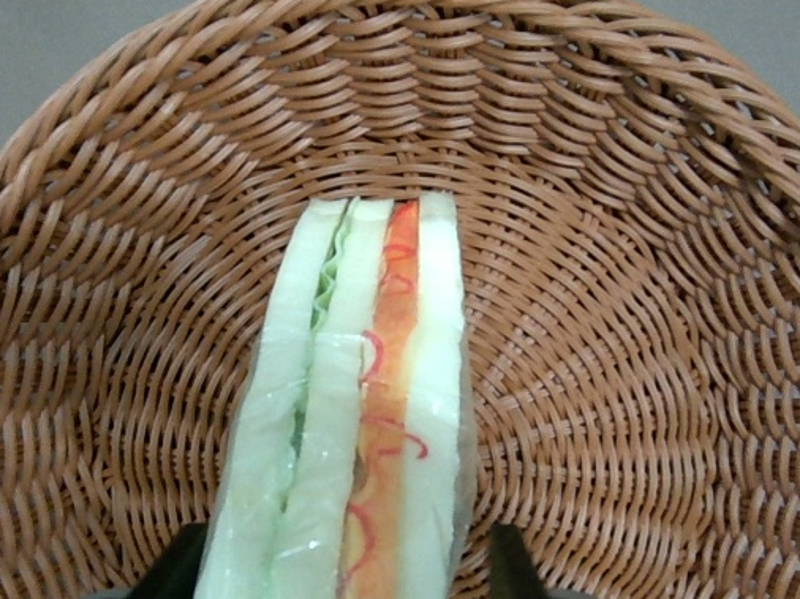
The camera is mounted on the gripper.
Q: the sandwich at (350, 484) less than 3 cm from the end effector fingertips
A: no
